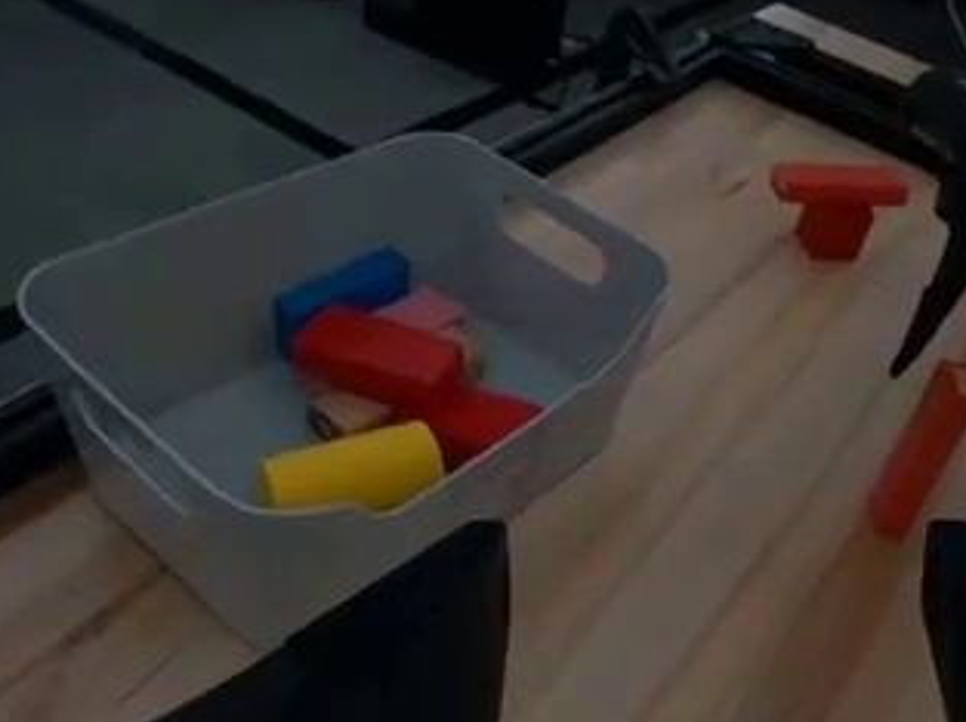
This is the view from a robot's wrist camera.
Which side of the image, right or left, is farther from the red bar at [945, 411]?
Left.
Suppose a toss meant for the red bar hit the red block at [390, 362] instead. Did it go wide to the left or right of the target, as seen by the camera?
Left.
